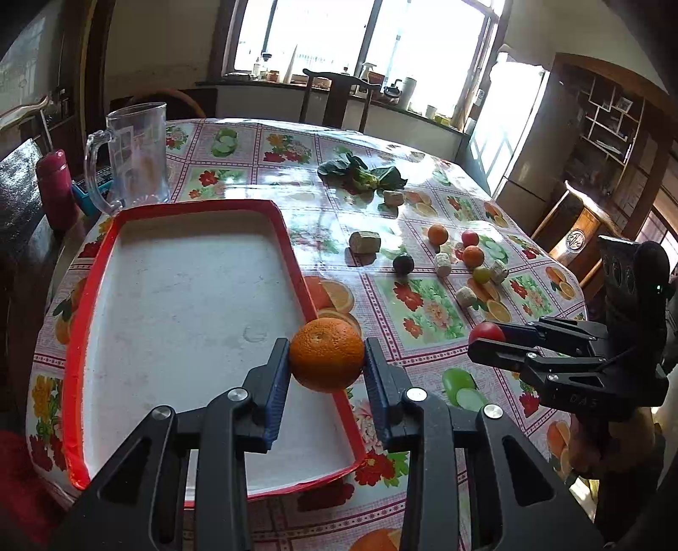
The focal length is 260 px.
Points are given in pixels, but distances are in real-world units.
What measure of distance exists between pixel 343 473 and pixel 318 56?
1.88 m

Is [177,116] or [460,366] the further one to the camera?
[177,116]

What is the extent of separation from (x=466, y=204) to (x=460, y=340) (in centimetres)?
40.5

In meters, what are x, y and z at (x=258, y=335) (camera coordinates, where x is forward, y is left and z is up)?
(0.213, 0.057, -0.048)

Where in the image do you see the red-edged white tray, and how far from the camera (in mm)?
(212, 311), 217 mm

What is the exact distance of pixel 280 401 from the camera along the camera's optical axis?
0.289 feet

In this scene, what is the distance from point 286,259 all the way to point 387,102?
170.1 centimetres

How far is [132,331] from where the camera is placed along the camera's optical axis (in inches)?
7.06

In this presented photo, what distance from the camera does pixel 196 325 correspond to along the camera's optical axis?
0.20m

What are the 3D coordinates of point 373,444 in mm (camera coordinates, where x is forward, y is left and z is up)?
(166, -36, -126)

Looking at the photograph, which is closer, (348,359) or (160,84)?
(348,359)

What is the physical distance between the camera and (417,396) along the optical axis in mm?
77

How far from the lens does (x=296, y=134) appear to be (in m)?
0.49

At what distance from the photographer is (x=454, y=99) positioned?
1.46 meters

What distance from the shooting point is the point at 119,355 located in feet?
0.53

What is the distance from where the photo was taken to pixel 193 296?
0.22 m

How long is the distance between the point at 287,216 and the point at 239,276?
0.432 feet

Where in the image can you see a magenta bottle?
(55,187)

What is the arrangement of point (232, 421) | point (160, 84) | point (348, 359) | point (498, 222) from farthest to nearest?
point (160, 84) > point (498, 222) > point (348, 359) > point (232, 421)

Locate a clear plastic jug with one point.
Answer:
[136,153]
